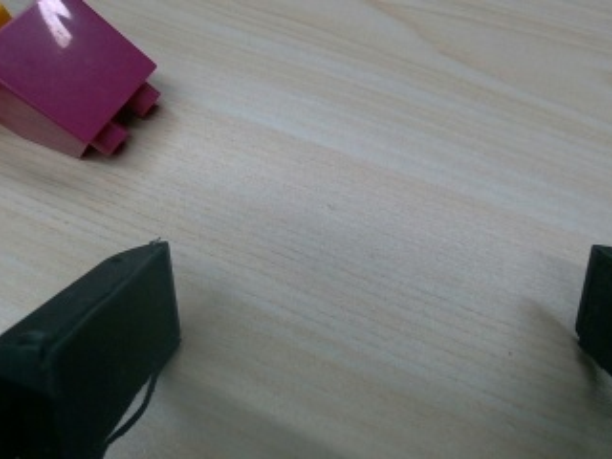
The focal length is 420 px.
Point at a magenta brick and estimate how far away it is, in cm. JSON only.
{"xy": [58, 75], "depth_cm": 10.3}
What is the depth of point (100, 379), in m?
0.061
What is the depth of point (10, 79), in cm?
9.7
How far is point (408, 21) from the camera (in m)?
0.150
